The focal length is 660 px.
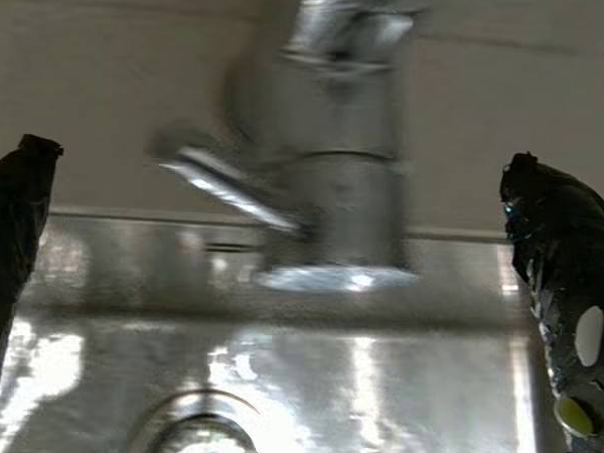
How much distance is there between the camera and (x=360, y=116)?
0.183 m

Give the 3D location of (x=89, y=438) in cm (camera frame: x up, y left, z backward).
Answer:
(-13.8, 13.8, -41.0)

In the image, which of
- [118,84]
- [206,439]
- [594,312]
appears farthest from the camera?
[206,439]

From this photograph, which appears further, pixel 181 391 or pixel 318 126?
pixel 181 391

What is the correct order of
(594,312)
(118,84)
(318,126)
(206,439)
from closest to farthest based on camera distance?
(594,312)
(318,126)
(118,84)
(206,439)

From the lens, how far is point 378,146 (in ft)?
0.603

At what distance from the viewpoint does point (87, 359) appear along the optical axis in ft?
1.375

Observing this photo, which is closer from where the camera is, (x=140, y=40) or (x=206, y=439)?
(x=140, y=40)

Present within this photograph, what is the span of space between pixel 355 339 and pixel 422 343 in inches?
1.88

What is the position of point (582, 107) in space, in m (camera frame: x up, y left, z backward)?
(0.051, -0.119, -0.299)

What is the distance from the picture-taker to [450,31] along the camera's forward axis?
28.4cm

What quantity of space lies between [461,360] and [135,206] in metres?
0.311

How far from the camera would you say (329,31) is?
17.4 cm

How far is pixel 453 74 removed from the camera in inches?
11.29

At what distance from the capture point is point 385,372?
1.528 feet

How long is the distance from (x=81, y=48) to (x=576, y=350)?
0.207 meters

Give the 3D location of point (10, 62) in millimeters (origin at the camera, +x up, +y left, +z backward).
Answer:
(63, 111, -237)

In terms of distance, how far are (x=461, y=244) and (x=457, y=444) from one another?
0.235 m

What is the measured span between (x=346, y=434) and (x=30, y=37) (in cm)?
32.9

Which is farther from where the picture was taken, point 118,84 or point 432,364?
point 432,364

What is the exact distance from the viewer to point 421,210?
0.272 m

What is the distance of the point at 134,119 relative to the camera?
244mm

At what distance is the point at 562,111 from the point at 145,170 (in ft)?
0.588
